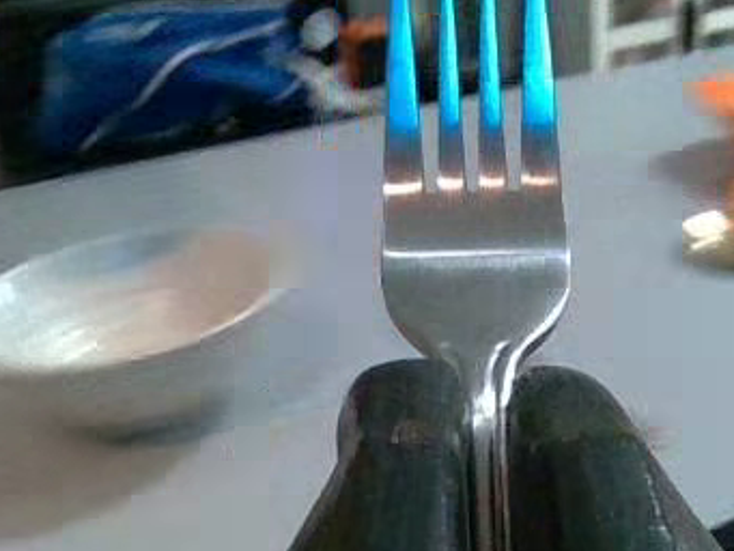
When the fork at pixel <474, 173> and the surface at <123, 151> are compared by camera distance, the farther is the surface at <123, 151>.
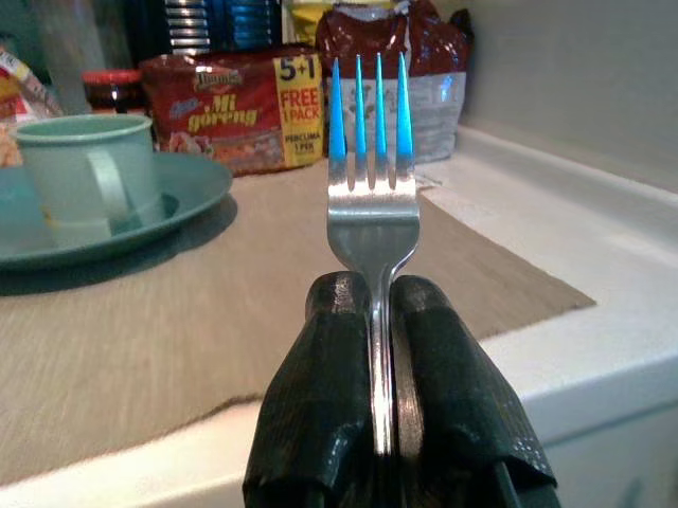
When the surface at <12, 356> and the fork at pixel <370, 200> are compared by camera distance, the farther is the surface at <12, 356>.
